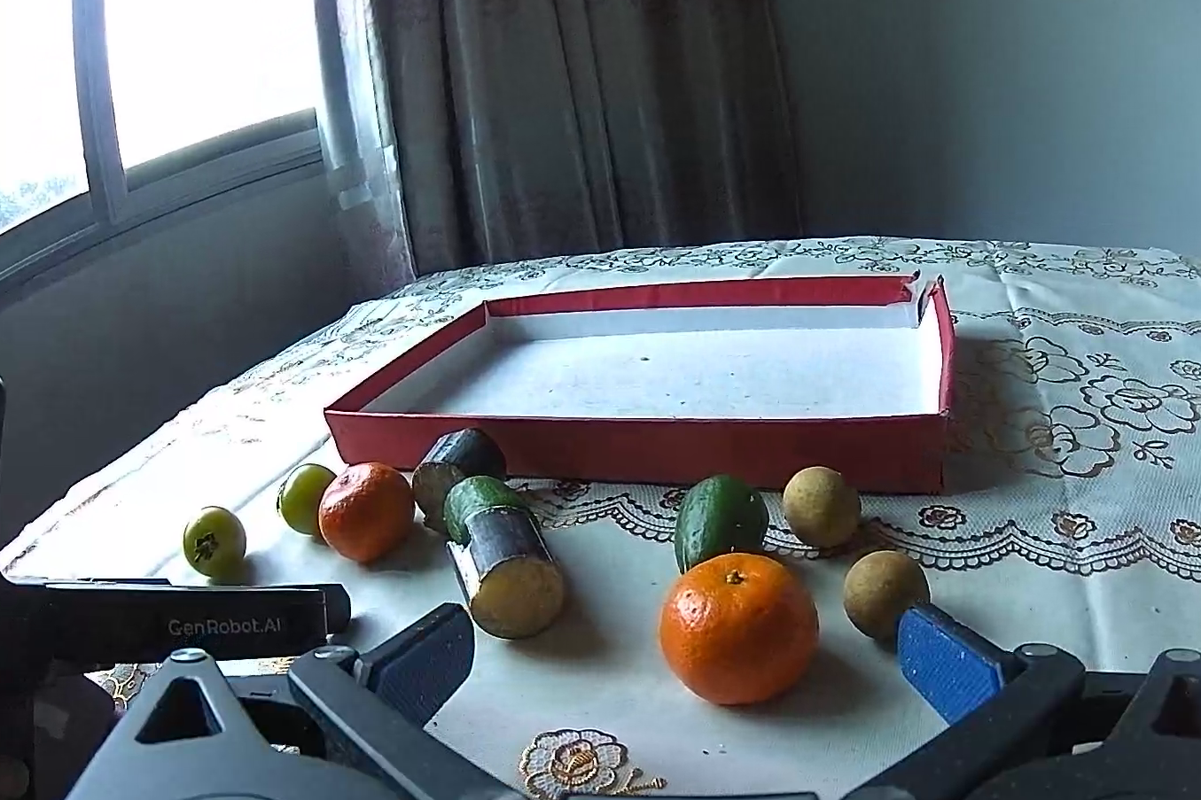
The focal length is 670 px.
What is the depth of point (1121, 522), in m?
0.215
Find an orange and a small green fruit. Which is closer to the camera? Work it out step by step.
Orange: pixel (736, 622), depth ≈ 16.6 cm
Small green fruit: pixel (297, 502), depth ≈ 27.5 cm
Compare the depths: 16.6 < 27.5
Closer: orange
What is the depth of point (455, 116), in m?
0.809
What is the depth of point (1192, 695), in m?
0.068
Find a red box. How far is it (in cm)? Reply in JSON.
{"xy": [755, 378], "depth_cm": 37.0}
